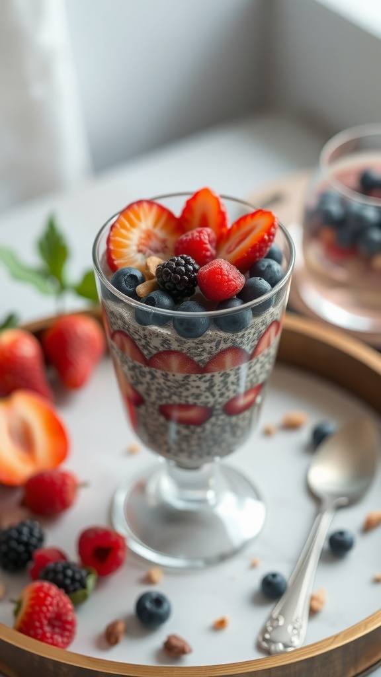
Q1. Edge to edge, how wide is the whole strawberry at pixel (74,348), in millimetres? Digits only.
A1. 30

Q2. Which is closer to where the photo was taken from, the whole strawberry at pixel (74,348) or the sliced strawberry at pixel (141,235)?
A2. sliced strawberry

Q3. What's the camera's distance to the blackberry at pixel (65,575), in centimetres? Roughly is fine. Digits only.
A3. 46

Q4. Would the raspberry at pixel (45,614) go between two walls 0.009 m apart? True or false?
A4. False

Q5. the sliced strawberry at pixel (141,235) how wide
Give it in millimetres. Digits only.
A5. 31

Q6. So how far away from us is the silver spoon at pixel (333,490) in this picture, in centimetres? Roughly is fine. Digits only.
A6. 51

